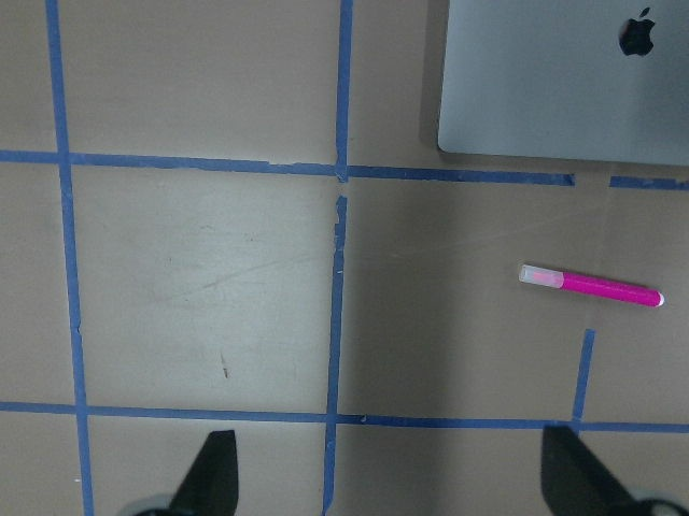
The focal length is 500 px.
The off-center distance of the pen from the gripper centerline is 7.4 inches to the right.
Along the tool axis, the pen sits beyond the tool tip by 11.5 inches.
